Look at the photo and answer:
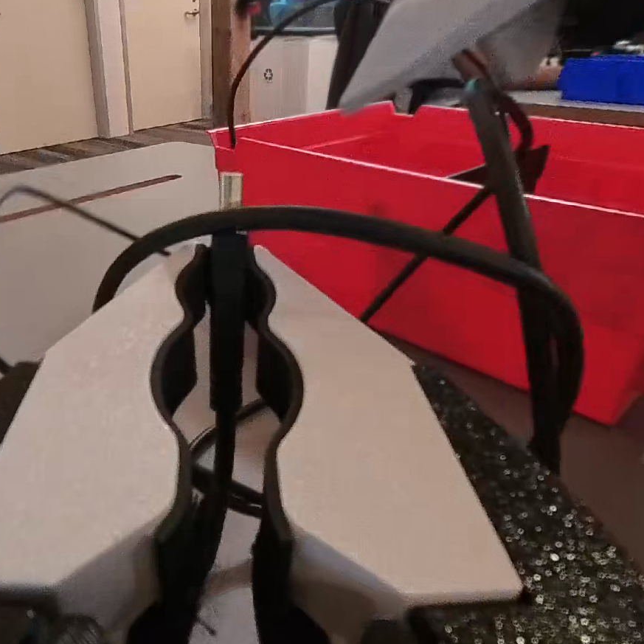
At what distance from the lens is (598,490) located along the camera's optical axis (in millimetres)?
265

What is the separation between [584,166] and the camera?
0.460m

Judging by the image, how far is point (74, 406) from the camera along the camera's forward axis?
0.082 metres

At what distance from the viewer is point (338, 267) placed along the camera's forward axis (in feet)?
1.212

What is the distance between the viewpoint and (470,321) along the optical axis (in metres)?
0.325

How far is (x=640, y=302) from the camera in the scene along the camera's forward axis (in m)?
0.265

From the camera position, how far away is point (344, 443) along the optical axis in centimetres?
8.3

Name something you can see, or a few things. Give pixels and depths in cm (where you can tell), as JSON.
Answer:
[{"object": "metal plug", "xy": [229, 192]}, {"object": "red bin", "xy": [449, 331], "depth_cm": 33.6}, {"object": "black USB cable", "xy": [357, 225]}]

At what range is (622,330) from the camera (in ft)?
0.908

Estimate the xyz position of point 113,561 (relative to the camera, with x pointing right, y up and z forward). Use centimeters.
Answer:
(-2.4, -2.7, 6.4)
